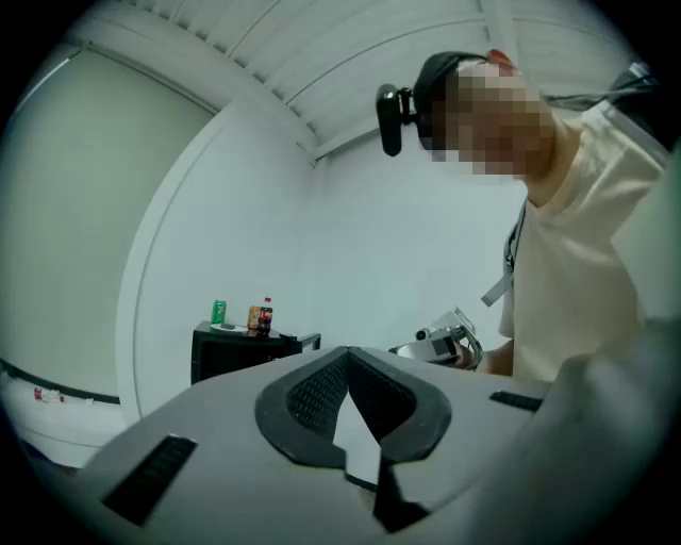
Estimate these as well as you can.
The distance from the camera to the surface at 261,270 is 1.002 m.
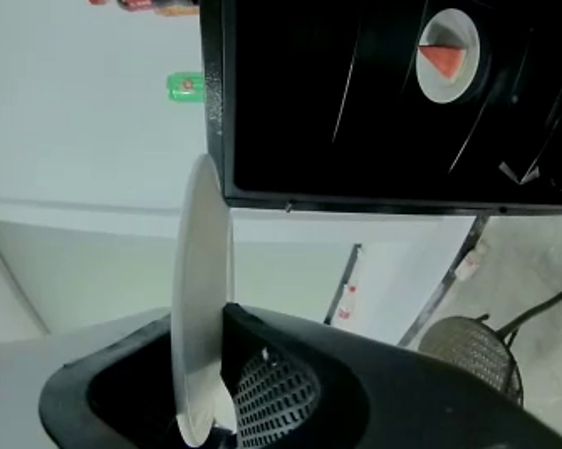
The distance from the camera to the surface at 86,297 is 1.182 m.
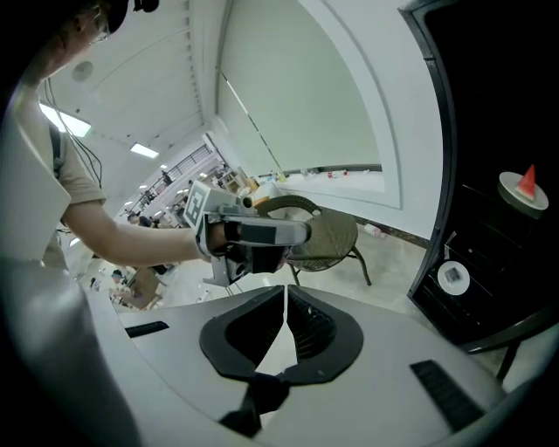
The distance from the camera to the long hall at 170,179 is 3.336 m.
